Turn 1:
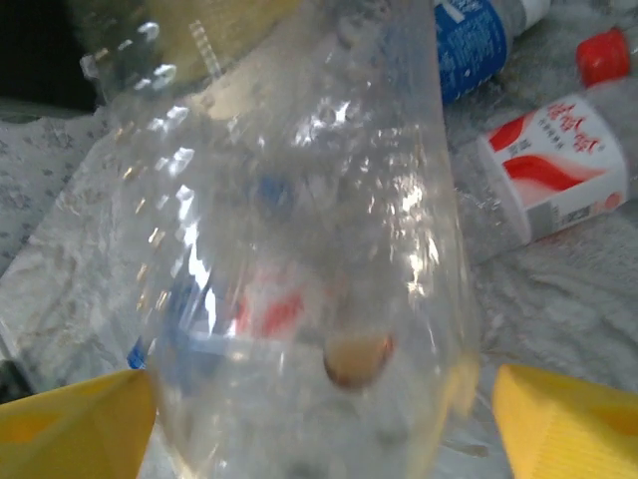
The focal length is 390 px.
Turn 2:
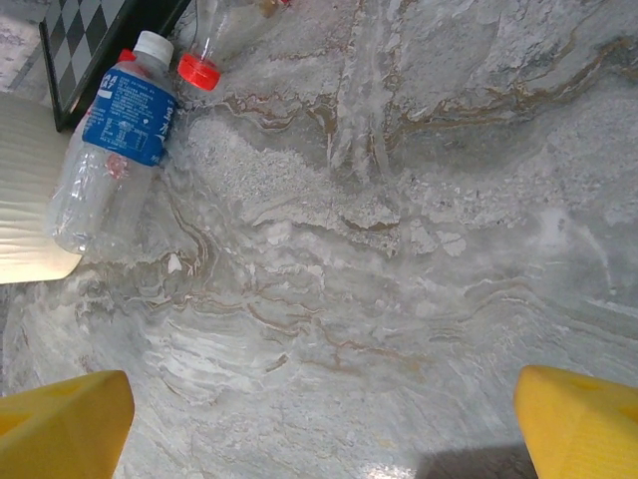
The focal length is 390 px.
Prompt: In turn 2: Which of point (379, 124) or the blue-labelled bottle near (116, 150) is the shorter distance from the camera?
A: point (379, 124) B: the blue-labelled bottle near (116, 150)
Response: A

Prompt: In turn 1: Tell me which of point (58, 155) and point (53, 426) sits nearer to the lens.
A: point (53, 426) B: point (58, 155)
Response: A

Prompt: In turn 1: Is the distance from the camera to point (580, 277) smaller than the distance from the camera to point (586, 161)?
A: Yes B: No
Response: B

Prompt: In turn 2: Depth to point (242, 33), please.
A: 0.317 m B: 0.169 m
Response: A

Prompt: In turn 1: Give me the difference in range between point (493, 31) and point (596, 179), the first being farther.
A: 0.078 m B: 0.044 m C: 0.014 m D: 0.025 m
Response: A

